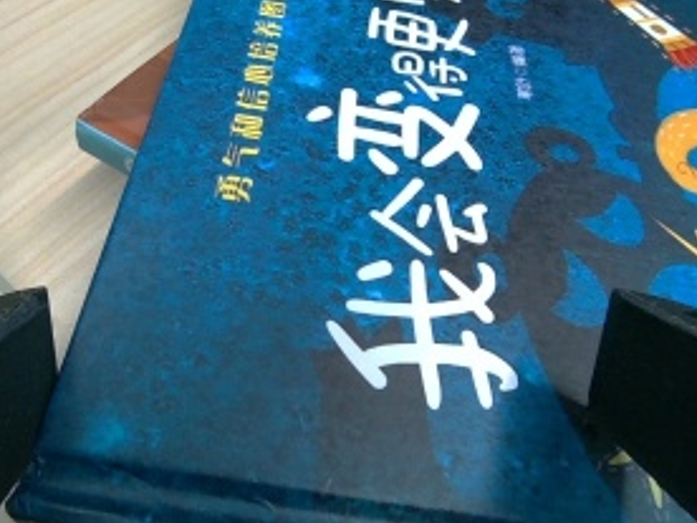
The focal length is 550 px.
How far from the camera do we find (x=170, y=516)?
7.3 cm

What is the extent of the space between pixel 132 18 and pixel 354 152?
140 millimetres

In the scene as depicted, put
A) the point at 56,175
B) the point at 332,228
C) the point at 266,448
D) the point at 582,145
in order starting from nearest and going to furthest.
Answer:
the point at 266,448
the point at 332,228
the point at 582,145
the point at 56,175

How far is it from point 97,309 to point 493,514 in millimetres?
67

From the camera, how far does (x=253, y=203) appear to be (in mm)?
101

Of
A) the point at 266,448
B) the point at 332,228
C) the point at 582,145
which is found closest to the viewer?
the point at 266,448

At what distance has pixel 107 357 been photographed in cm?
8.0

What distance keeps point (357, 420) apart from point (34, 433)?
0.047 m

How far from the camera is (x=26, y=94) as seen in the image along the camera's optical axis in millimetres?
172

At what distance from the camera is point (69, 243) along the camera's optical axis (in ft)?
0.482

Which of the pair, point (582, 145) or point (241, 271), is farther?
point (582, 145)

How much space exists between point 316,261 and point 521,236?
4.1 cm

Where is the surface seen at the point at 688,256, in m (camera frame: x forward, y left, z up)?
(0.116, -0.066, 0.001)

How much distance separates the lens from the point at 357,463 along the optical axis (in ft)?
0.260

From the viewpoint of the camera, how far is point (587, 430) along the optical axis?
9.1cm

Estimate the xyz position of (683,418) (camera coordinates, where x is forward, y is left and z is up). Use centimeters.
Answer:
(7.7, -4.3, -2.1)

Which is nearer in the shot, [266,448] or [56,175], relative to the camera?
[266,448]

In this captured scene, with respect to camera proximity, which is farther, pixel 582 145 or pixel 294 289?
pixel 582 145

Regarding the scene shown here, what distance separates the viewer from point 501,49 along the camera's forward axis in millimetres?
157

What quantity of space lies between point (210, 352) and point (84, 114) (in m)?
0.078

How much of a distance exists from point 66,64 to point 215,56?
8.9cm

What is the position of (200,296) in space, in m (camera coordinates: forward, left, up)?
(0.089, 0.025, -0.006)

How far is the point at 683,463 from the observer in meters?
0.077
